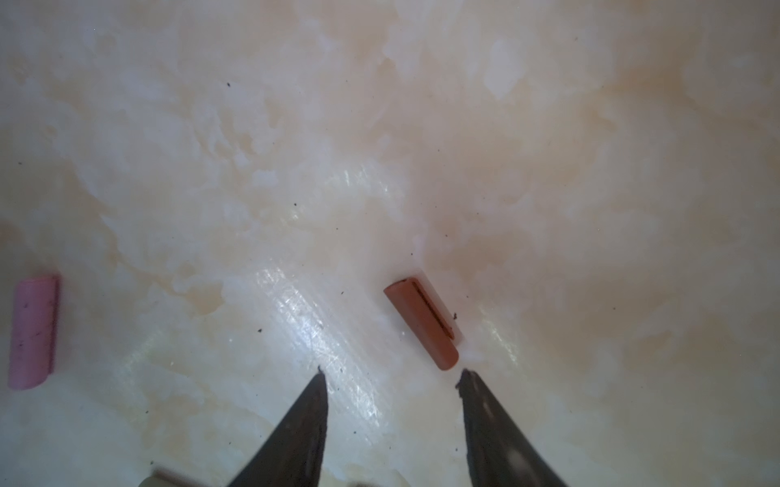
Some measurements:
fingertips—the brown pen cap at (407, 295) distance?

Roughly 1.4 in

